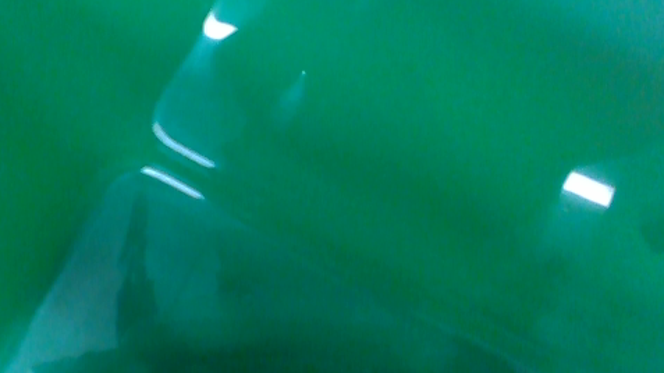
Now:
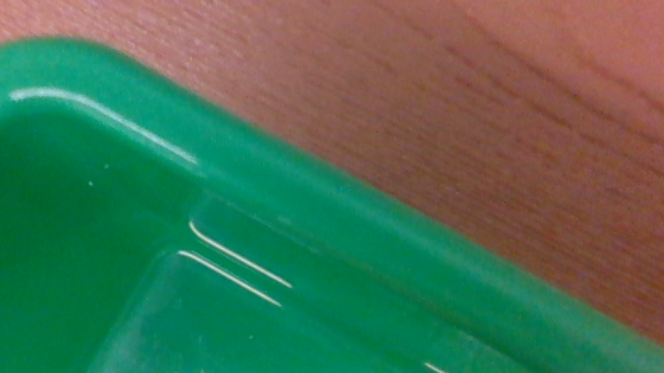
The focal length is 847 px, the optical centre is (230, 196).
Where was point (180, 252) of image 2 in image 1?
[143, 170]
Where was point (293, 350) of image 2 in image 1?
[317, 313]
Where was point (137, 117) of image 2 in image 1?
out of view
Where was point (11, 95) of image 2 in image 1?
out of view
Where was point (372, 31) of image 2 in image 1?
out of view
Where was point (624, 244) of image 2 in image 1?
out of view
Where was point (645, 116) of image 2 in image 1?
out of view
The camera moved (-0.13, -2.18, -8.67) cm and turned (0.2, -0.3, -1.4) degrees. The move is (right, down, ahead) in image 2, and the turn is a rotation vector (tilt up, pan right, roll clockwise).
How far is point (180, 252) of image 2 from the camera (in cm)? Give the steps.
Same point in image 1: (143, 170)
Lens distortion: small
Without the rotation = (143, 170) rotated by (-0.2, 0.3, 1.4) degrees = (148, 171)
Disparity in y = 171 - 252 = -81 px
Pixels from centre = 171 - 196 = -25 px
Depth = (focal length * move down - pixels from centre * move ahead) / disparity = (847 * (-2.18) - (-25) * (-8.67)) / (-81) = (-1846.46 - 216.75) / (-81) = -2063.21 / (-81) = 25.5 cm
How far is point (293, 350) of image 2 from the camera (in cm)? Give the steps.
Same point in image 1: (317, 313)
Lens distortion: small
Without the rotation = (317, 313) rotated by (-0.2, 0.3, 1.4) degrees = (319, 318)
Disparity in y = 318 - 350 = -32 px
Pixels from centre = 318 - 196 = 122 px
Depth = (focal length * move down - pixels from centre * move ahead) / disparity = (847 * (-2.18) - 122 * (-8.67)) / (-32) = (-1846.46 - (-1057.74)) / (-32) = -788.72 / (-32) = 24.6 cm
